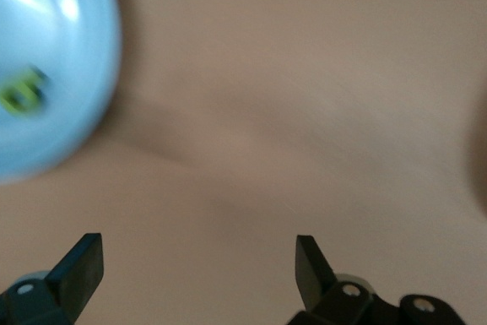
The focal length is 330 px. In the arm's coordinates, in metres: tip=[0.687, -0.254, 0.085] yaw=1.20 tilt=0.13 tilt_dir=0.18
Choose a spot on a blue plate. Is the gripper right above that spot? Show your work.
Blue plate: at (32, 3)
Where the gripper would land: (198, 187)
Offset right in the picture ≈ -0.103 m
Offset up in the picture ≈ 0.134 m
Picture right, in the arm's axes = (cos(yaw), sin(yaw)) = (cos(1.20), sin(1.20)) = (0.362, 0.932)
Picture up, in the arm's axes = (-sin(yaw), cos(yaw)) = (-0.932, 0.362)
Move = offset right × picture right + offset up × picture up = -0.103 × (0.362, 0.932) + 0.134 × (-0.932, 0.362) = (-0.162, -0.047) m
Goal = tip + move = (0.687, -0.254) + (-0.162, -0.047) = (0.525, -0.301) m
Length of the move = √((-0.162)² + (-0.047)²) = 0.169 m
Lined up (within 0.02 m)? 0.169 ≥ 0.02, so no
